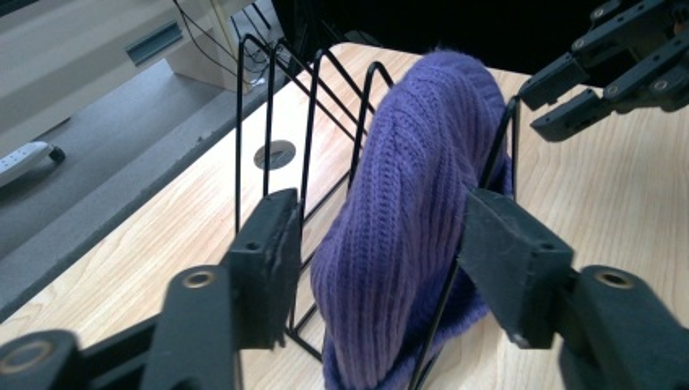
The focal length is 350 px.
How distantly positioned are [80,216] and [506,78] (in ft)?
4.71

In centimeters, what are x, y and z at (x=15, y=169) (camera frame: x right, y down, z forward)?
(-128.6, -10.0, 136.6)

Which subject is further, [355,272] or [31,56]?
[31,56]

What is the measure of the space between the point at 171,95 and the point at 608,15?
1.82 m

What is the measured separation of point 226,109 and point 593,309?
5.388ft

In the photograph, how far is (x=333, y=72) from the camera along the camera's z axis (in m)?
0.50

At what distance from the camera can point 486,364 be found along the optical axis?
0.23m

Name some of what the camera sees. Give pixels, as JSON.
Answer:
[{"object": "beanie", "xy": [410, 220]}, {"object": "rack wire", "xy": [268, 106]}]

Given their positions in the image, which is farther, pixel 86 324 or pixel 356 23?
pixel 356 23

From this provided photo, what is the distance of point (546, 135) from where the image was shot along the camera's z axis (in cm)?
23.4

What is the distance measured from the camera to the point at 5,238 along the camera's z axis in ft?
4.09

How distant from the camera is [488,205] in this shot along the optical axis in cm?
8.8

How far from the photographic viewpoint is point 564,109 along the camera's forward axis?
0.720ft

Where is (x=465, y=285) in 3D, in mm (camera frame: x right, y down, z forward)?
(76, 56, 221)

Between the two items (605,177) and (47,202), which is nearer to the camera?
(605,177)

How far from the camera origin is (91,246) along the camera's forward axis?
1160 millimetres

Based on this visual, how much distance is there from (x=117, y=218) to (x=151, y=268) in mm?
1092

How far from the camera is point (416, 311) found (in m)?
0.18
